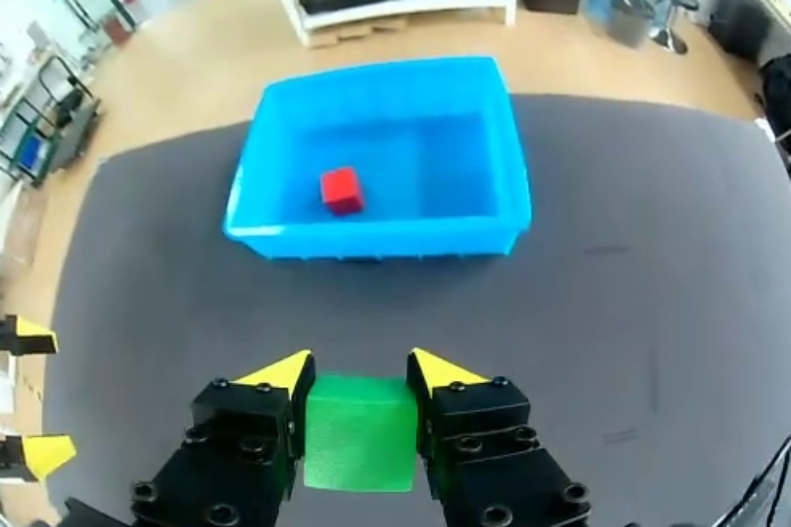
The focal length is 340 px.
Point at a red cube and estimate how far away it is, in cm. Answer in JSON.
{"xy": [341, 189], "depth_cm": 28.6}
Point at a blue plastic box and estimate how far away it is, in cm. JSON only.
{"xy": [375, 239], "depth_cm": 23.9}
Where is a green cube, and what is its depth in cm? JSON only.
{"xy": [359, 433], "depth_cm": 8.7}
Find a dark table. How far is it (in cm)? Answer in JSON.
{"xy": [647, 341], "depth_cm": 20.3}
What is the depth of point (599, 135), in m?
0.29
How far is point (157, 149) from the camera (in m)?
0.43
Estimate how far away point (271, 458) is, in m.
0.06
